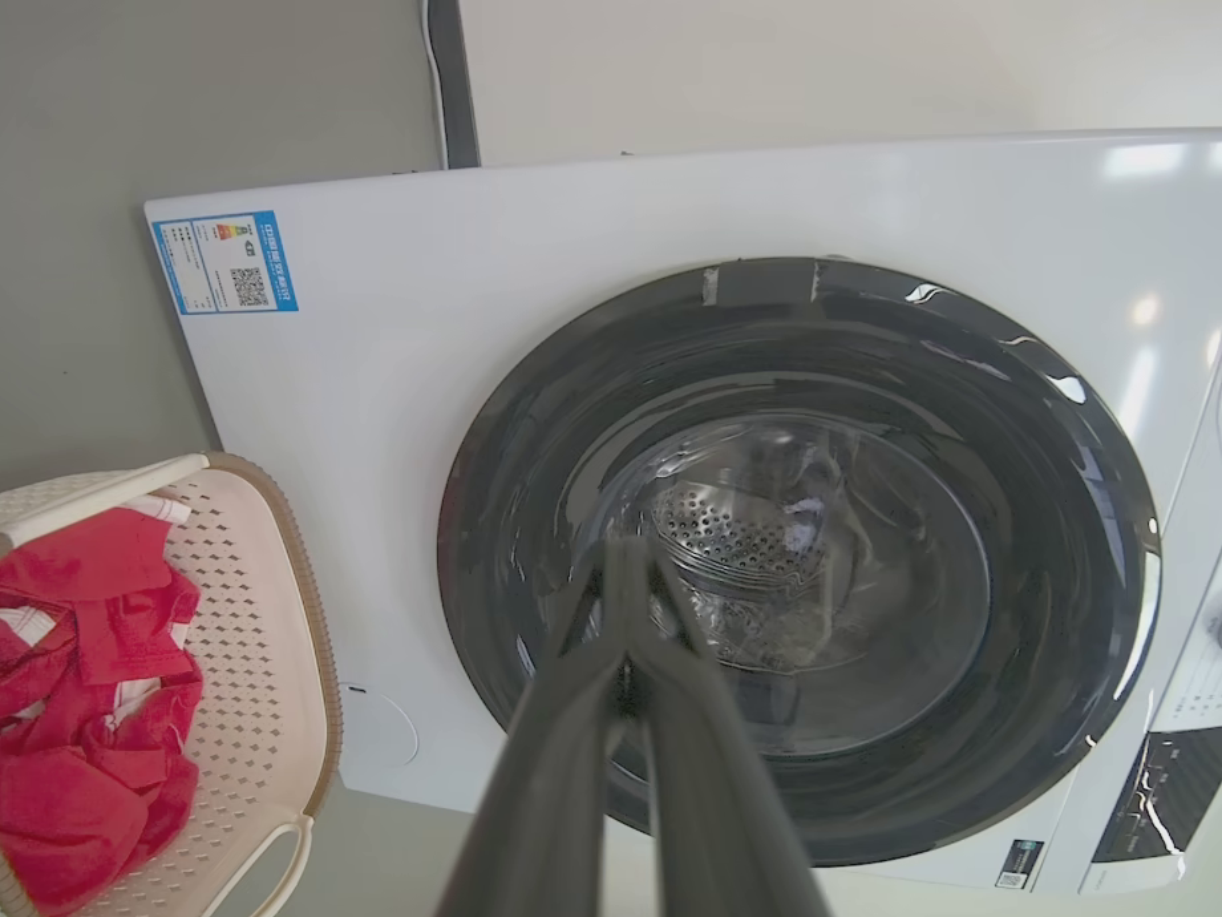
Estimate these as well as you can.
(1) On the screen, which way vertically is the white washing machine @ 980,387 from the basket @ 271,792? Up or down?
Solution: Up.
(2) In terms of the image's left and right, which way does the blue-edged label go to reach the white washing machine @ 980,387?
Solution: Right.
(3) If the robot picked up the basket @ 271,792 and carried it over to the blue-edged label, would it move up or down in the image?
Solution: Up.
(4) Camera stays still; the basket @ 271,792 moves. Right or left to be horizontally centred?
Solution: Right.
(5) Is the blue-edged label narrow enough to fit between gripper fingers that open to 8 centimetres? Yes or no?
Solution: Yes.
